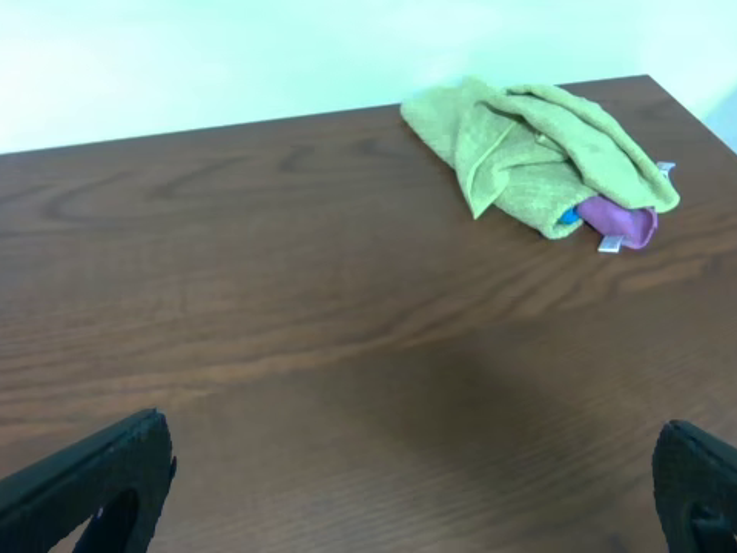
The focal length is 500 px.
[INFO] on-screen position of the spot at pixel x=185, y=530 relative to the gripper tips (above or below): Below
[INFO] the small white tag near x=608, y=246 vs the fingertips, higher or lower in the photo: Higher
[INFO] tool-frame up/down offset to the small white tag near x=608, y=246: Down: 109 mm
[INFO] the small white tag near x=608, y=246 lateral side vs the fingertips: Right
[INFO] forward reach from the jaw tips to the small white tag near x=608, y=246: 389 mm
